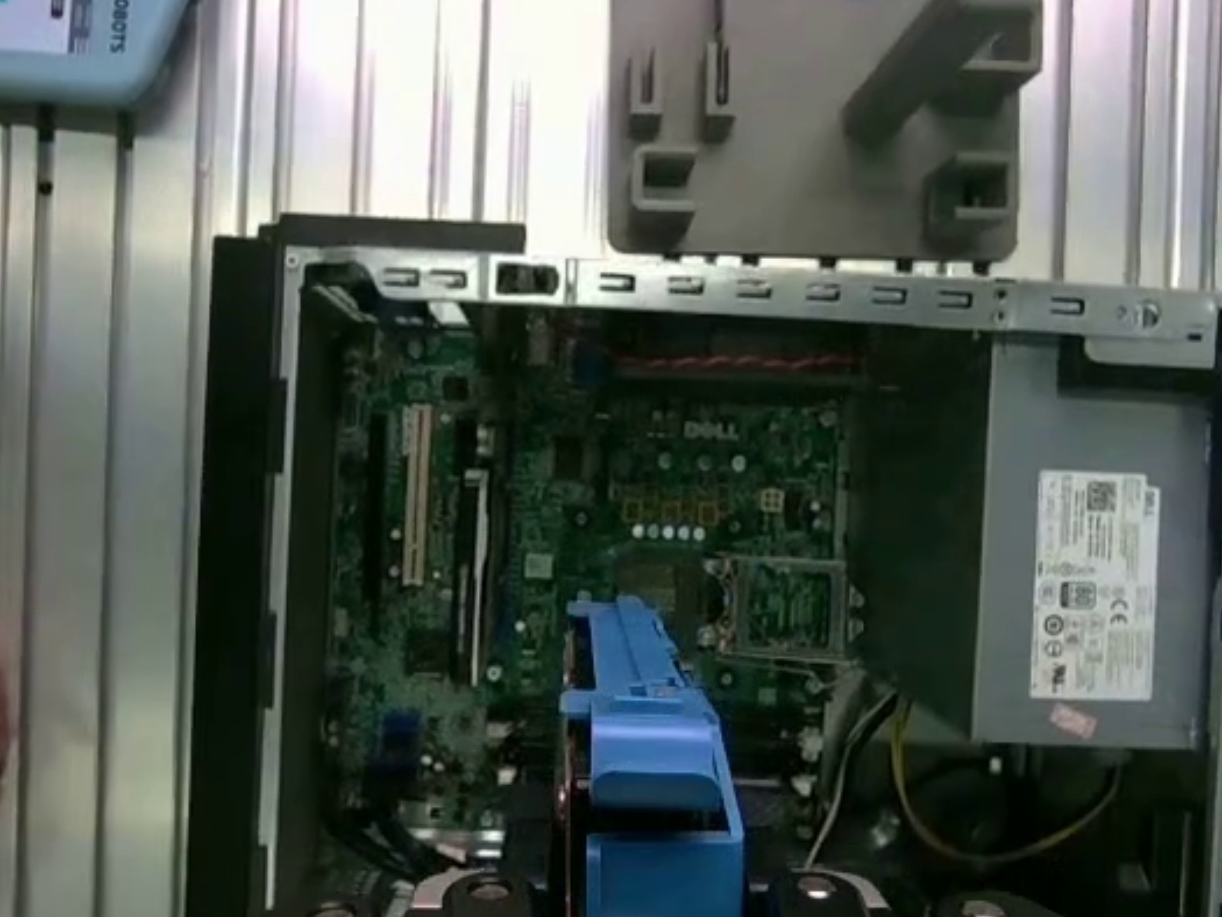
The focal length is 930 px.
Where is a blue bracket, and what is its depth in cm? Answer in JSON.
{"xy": [666, 880], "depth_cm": 12.4}
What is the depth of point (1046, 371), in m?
0.313
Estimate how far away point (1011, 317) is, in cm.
30.1
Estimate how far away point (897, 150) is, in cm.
46.6
